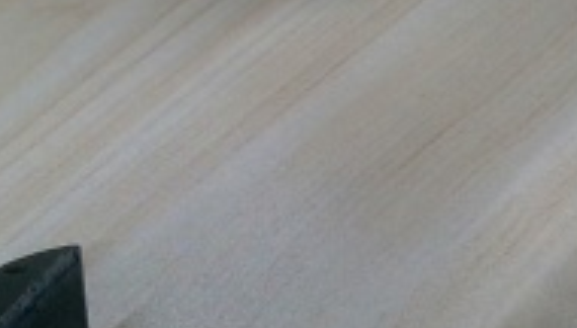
> Which is the far one, pixel (138, 31) or pixel (372, 238)? Answer in a sentence.
Pixel (138, 31) is the more distant one.
> Measure the straight-line distance from pixel (299, 141) to pixel (132, 177). Round it. Answer in a sentence.
That's roughly 3 cm.
> What's the camera's distance to pixel (347, 195)? Round it. Answer in a sentence.
That's 12 cm.
> Less than 7.5 cm from the camera: is that where pixel (517, 19) is?
no
> How far away does pixel (299, 141) sit from the point where this was shot? Round it. Answer in a sentence.
The depth is 13 cm.
